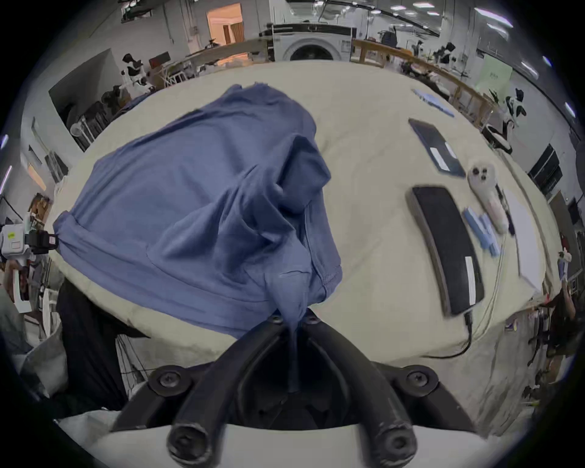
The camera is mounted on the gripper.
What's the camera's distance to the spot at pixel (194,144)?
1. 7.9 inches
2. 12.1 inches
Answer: 2. 12.1 inches
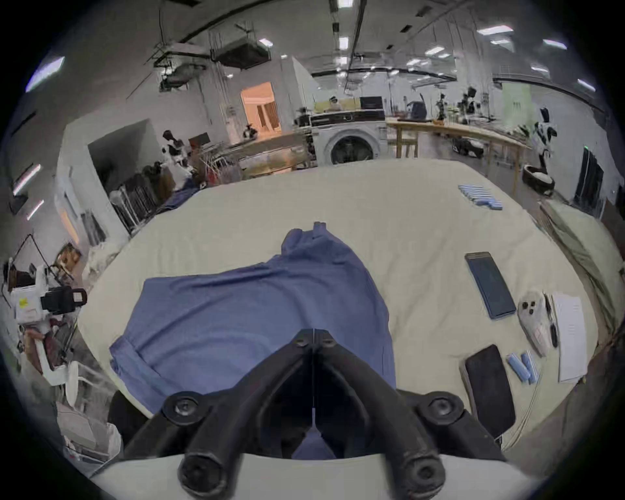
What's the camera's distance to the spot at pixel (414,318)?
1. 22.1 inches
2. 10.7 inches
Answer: 2. 10.7 inches
